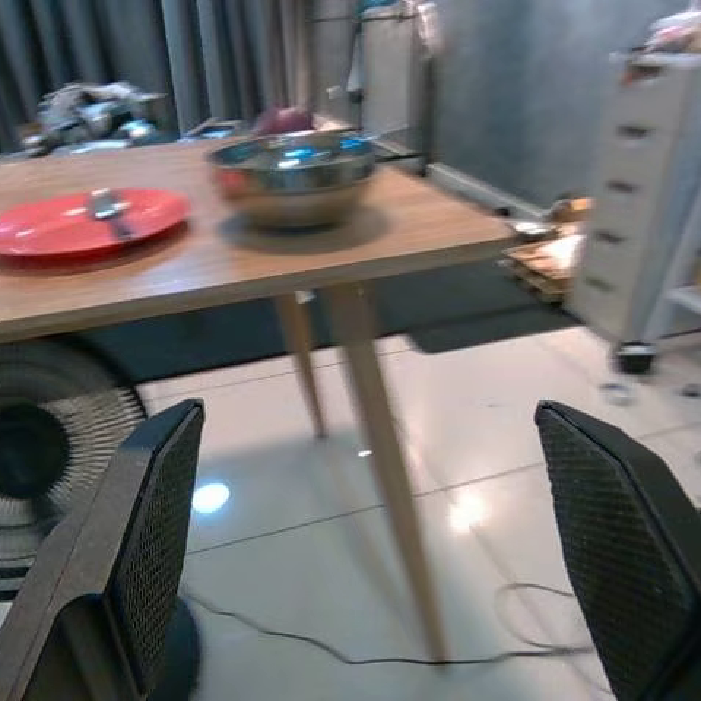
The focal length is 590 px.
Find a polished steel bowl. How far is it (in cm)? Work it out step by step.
Pixel: (294, 181)
Endpoints: (220, 189), (371, 172)
Apparent size = √((371 - 220)² + (189 - 172)²) = 152 px
Actual size ≈ 13.4 cm
Distance from the camera = focal length × actual size / apparent size = 590 × 13.4 / 152 = 52.0 cm
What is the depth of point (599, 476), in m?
0.08
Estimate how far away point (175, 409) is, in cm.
10.9
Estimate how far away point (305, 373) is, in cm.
120.5
